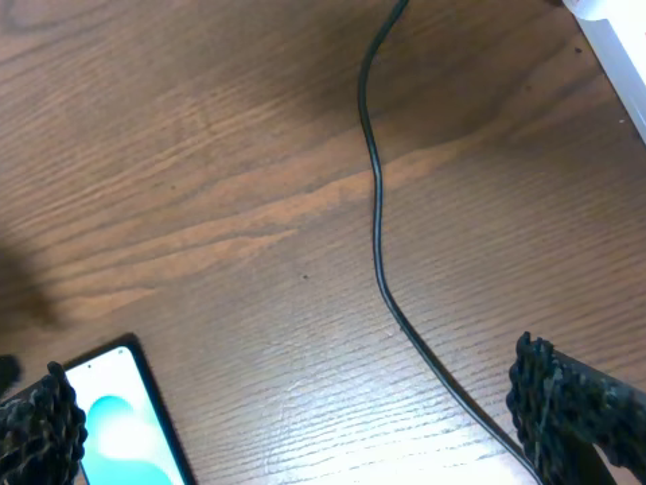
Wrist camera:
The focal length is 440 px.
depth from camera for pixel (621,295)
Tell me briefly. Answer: Pixel (621,295) is at a depth of 261 mm.
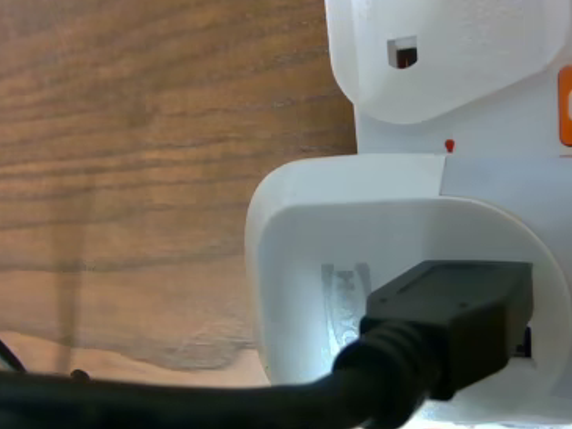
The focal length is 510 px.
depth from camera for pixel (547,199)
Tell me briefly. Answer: Pixel (547,199) is at a depth of 69 mm.
